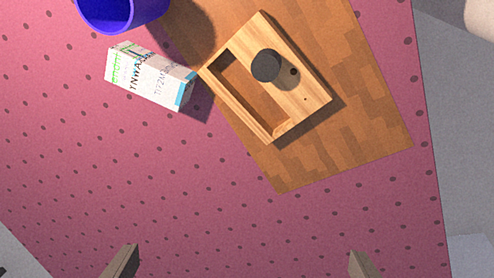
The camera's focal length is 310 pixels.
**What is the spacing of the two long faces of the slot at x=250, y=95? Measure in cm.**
4.8 centimetres.

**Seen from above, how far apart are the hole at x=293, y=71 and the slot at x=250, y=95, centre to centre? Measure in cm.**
7.7 centimetres.

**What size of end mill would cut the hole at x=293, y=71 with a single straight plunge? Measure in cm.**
1.1 centimetres.

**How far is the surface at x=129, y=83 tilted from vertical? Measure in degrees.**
90°.

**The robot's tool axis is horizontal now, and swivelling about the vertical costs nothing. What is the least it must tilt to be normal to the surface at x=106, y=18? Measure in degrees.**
1°.

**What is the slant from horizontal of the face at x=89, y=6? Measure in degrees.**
90°.

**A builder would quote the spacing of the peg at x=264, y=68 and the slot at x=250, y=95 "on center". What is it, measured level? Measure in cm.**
6.0 centimetres.

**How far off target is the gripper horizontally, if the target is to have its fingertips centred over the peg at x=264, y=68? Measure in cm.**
4.2 centimetres.

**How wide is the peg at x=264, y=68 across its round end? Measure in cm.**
4.1 centimetres.

